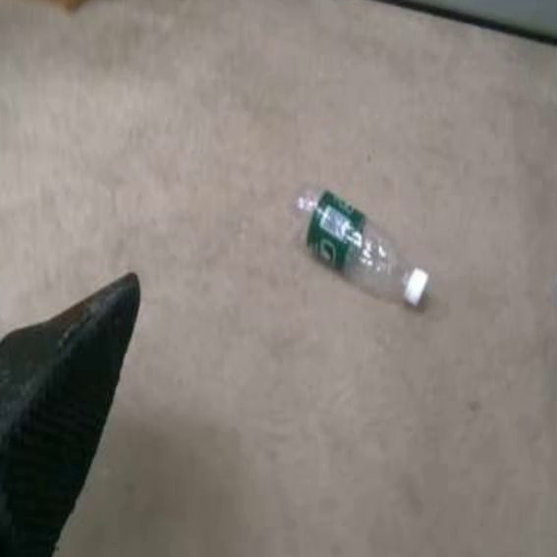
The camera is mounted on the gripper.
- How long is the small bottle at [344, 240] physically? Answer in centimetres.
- 21.1 centimetres.
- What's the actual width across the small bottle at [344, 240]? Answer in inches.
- 2.9 inches.
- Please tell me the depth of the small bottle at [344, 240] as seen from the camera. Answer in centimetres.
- 60.9 centimetres.
